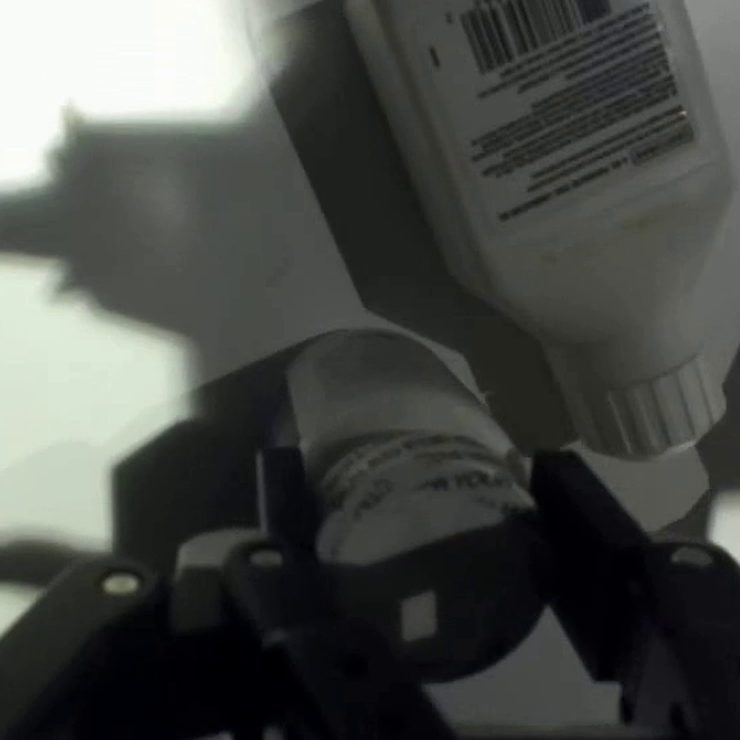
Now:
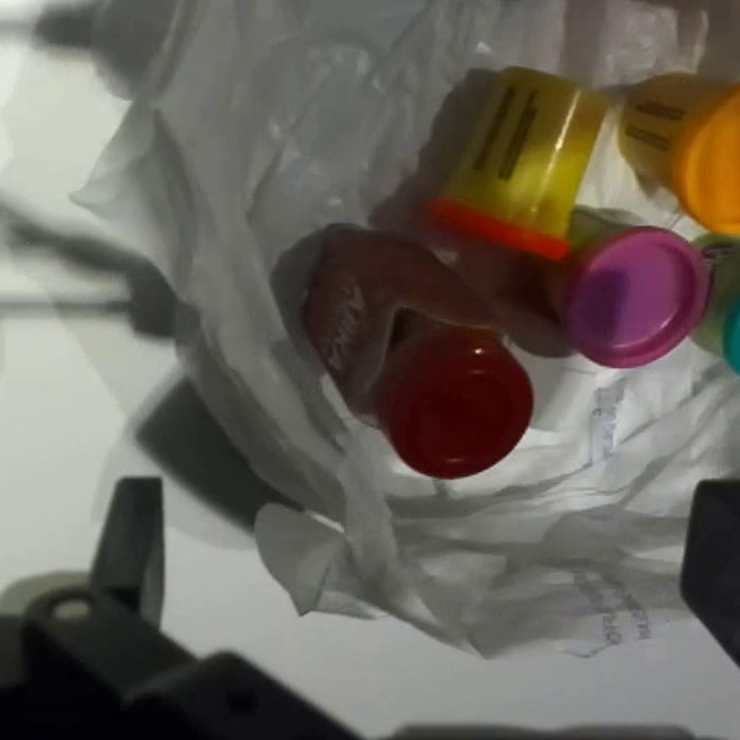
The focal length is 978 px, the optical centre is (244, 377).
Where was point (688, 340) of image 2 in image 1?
out of view
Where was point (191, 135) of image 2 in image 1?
out of view
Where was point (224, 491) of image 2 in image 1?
out of view
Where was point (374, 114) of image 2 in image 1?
out of view
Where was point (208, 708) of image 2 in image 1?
on the gripper
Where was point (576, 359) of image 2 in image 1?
out of view
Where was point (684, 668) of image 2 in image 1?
out of view
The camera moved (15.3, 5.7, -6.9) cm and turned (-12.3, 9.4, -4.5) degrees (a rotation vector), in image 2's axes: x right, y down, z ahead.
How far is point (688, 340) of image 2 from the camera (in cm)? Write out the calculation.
In image 1: out of view, so can't triangulate
Depth ≈ 40.7 cm
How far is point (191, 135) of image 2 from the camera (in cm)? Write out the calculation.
In image 1: out of view, so can't triangulate
Depth ≈ 28.2 cm
